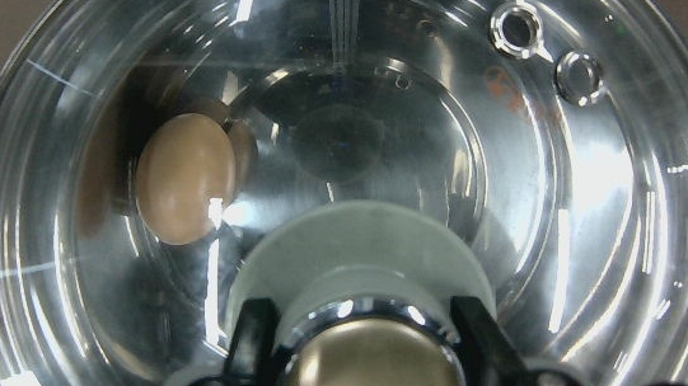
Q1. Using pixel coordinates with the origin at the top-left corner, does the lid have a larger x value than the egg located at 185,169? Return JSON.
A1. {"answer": "yes"}

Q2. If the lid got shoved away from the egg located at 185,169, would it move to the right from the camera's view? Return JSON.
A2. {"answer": "yes"}

